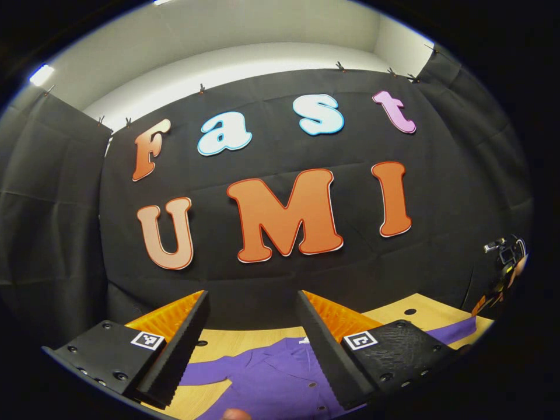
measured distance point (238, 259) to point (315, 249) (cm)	28.7
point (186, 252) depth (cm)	68.1
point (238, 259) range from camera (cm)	66.8
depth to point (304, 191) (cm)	65.1
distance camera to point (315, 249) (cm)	64.4
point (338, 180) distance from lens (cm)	64.5
